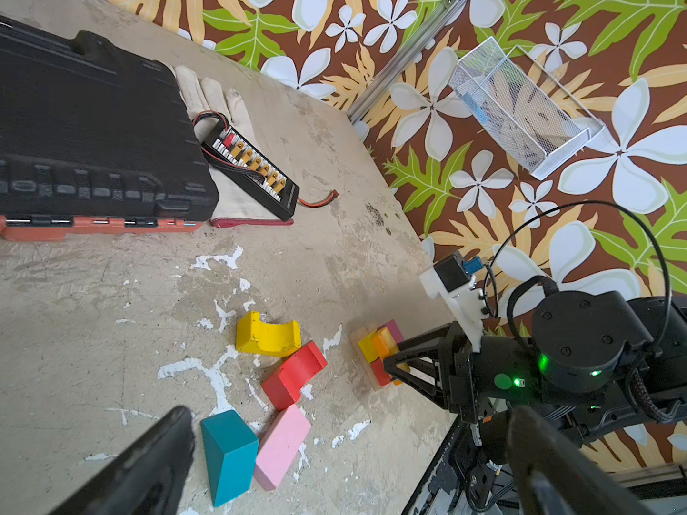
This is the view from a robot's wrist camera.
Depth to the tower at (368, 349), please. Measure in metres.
About 0.415 metres.

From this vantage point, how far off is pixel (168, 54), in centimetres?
About 46.9 centimetres.

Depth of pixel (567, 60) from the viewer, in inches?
About 25.3 inches.

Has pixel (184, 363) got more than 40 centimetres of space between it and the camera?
No.

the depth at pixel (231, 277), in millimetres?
About 354 millimetres.

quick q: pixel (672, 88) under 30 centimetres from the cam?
No.

